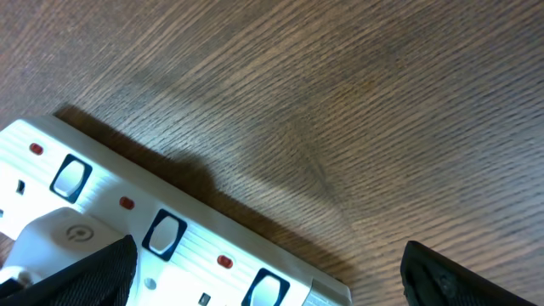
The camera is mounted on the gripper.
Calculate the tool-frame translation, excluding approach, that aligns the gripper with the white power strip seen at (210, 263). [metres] Shift 0.03 m to the left and 0.03 m down.
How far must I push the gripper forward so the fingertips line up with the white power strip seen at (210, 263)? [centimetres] Roughly 2 cm ahead of the tips.
